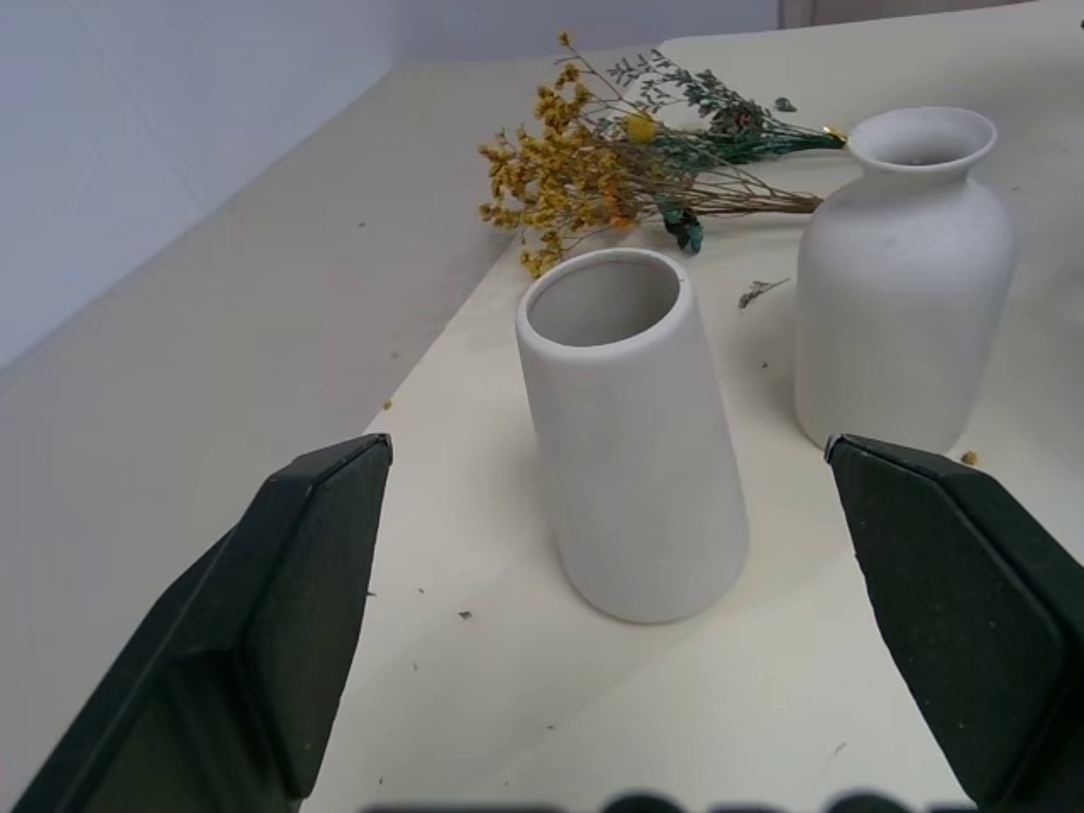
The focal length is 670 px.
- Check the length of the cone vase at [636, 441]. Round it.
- It's about 14 cm long.
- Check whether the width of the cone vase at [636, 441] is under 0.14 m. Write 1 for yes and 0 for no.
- 1
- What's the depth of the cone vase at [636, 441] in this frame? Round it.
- It's 20 cm away.
